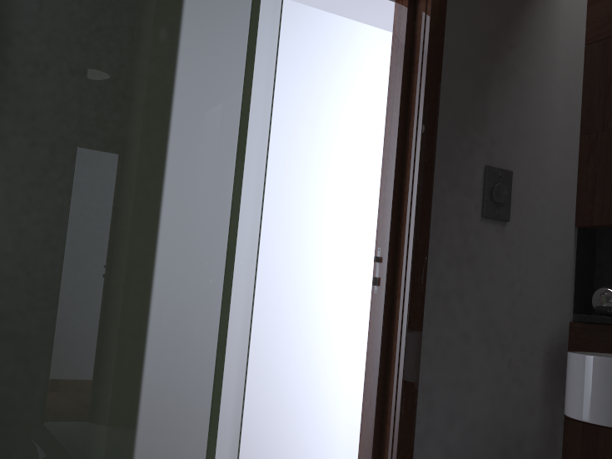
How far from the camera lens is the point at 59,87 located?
97 centimetres

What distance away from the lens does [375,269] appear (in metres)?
2.26

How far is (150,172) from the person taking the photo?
102 centimetres

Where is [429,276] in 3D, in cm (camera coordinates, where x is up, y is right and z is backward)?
(-14, 36, -216)

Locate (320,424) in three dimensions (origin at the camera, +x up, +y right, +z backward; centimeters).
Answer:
(-99, 7, -375)

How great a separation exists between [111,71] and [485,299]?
1.55 meters

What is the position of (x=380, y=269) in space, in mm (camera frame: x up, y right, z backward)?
(-120, 223, -2214)

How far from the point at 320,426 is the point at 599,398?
215 cm

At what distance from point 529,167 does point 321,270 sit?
1622 millimetres

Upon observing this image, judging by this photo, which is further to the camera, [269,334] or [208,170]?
[269,334]

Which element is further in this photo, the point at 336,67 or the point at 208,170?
the point at 336,67

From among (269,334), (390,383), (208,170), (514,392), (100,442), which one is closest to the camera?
(100,442)

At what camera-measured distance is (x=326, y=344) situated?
3795 millimetres

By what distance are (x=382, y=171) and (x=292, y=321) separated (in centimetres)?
158

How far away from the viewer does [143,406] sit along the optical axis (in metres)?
1.00

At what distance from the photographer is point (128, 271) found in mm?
1001

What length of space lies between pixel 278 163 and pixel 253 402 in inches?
46.6

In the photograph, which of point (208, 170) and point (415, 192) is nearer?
point (208, 170)

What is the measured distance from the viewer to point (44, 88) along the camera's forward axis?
963 millimetres

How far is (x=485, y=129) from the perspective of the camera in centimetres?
229

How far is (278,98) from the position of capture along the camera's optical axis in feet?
12.3

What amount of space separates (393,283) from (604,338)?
0.71 metres

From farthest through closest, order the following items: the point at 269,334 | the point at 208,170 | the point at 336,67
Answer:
the point at 336,67 > the point at 269,334 > the point at 208,170
